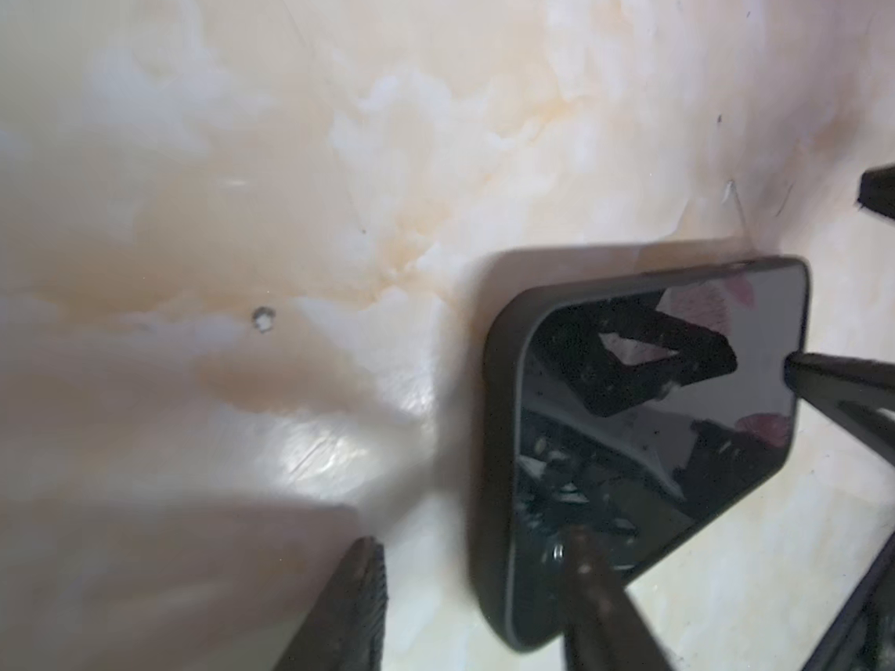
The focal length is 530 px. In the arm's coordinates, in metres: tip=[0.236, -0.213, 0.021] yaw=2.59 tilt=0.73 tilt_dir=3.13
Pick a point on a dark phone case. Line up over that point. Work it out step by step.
Dark phone case: at (496, 474)
Going straight down, the gripper lands at: (419, 534)
Offset right in the image ≈ 0.013 m
Offset up in the image ≈ 0.011 m
Image right, in the arm's axes = (cos(yaw), sin(yaw)) = (cos(2.59), sin(2.59)) = (-0.852, 0.524)
Image up, in the arm's axes = (-sin(yaw), cos(yaw)) = (-0.524, -0.852)
Move = offset right × image right + offset up × image up = 0.013 × (-0.852, 0.524) + 0.011 × (-0.524, -0.852) = (-0.017, -0.003) m
Target = tip + move = (0.236, -0.213) + (-0.017, -0.003) = (0.219, -0.216) m
Length of the move = √((-0.017)² + (-0.003)²) = 0.017 m
Lined up before the move (within 0.02 m)? 0.017 < 0.02, so yes
